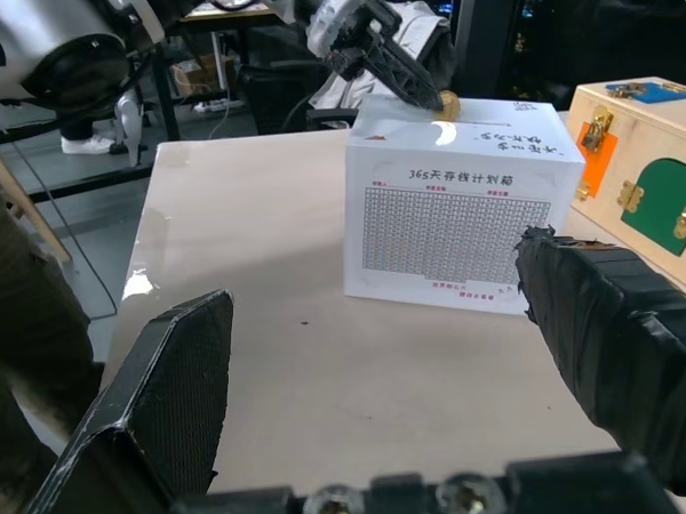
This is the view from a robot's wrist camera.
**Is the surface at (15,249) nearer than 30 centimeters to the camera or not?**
no

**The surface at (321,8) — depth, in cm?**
32.4 centimeters

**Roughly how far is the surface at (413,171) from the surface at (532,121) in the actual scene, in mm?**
115 millimeters

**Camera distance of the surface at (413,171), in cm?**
33.0 centimeters

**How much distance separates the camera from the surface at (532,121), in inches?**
14.3 inches

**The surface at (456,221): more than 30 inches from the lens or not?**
no

